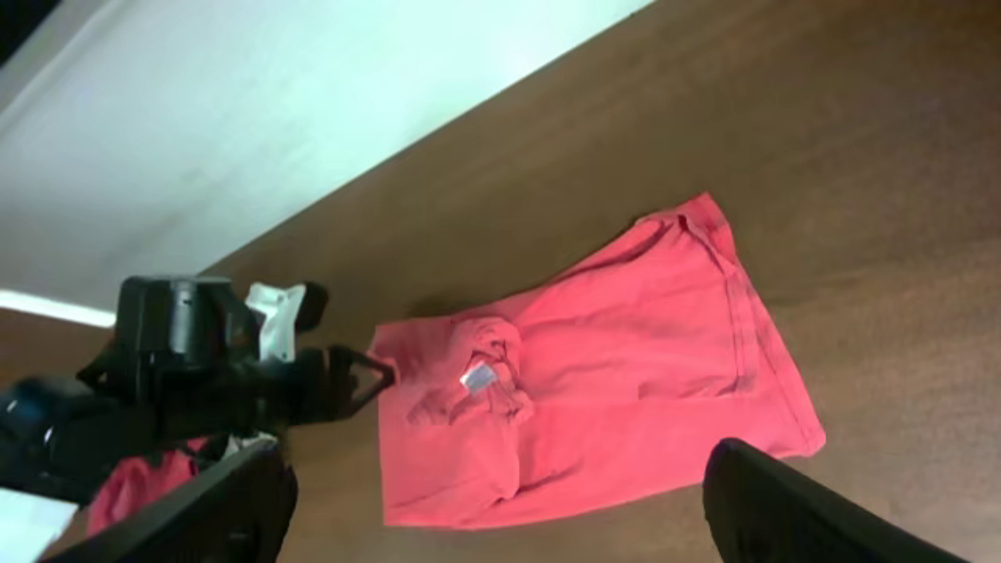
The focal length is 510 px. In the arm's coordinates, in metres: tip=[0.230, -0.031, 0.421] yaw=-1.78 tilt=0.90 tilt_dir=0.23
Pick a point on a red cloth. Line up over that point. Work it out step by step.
Red cloth: pixel (634, 352)
Spot straight below the gripper: (725, 469)
Gap right in the picture ~ -0.071 m
Gap up in the picture ~ 0.112 m
Picture right, in the arm's axes = (cos(yaw), sin(yaw)) = (cos(-1.78), sin(-1.78)) = (-0.208, -0.978)
Picture up, in the arm's axes = (-sin(yaw), cos(yaw)) = (0.978, -0.208)
Move = gap right * picture right + gap up * picture up = -0.071 * (-0.208, -0.978) + 0.112 * (0.978, -0.208) = (0.124, 0.046) m
New position = tip + move = (0.230, -0.031) + (0.124, 0.046) = (0.354, 0.015) m
Distance to move = sqrt(0.124**2 + 0.046**2) = 0.132 m
Lined up before the move (within 0.02 m)? 0.132 >= 0.02, so no
